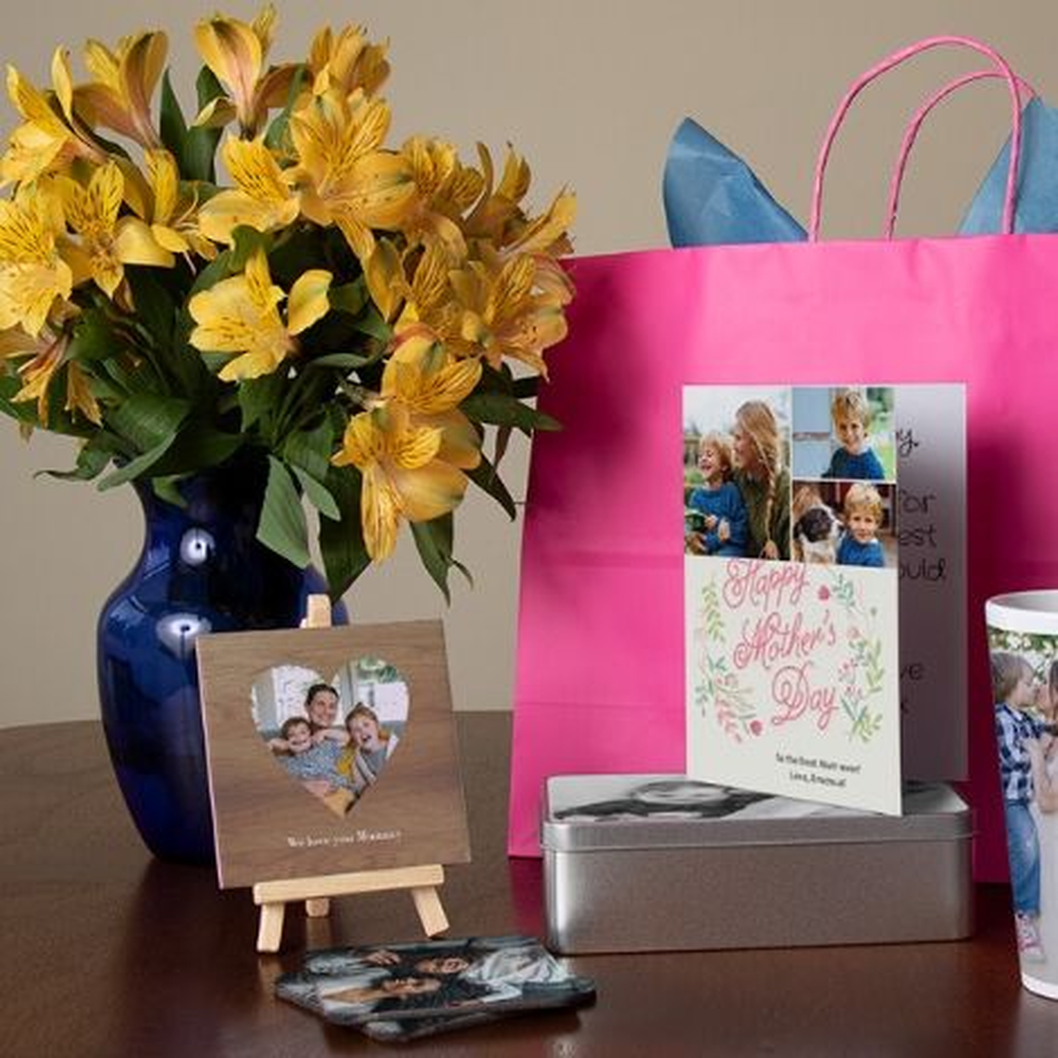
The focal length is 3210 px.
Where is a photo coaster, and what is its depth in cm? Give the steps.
Pixel: (433, 984)
Edge pixels: (278, 991), (588, 980)
Span in pixels = √((588 - 278)² + (991 - 980)²) = 310 px
True span ≈ 12.7 cm
Depth = focal length × true span / span in pixels = 3210 × 12.7 / 310 = 131.5 cm
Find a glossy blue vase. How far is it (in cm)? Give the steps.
Pixel: (165, 635)
Edge pixels: (142, 838), (228, 464)
Span in pixels = √((228 - 142)² + (838 - 464)²) = 384 px
True span ≈ 17.9 cm
Depth = focal length × true span / span in pixels = 3210 × 17.9 / 384 = 149.6 cm
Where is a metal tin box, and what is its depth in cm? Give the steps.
Pixel: (746, 870)
Edge pixels: (548, 865), (966, 874)
Span in pixels = √((966 - 548)² + (874 - 865)²) = 418 px
True span ≈ 18.0 cm
Depth = focal length × true span / span in pixels = 3210 × 18.0 / 418 = 138.2 cm
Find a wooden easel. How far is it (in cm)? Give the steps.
Pixel: (345, 883)
Edge pixels: (318, 595), (345, 892)
Span in pixels = √((345 - 318)² + (892 - 595)²) = 298 px
True span ≈ 13.0 cm
Depth = focal length × true span / span in pixels = 3210 × 13.0 / 298 = 140.0 cm
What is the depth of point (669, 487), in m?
1.552
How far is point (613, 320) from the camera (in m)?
1.559
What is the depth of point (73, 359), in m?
1.454
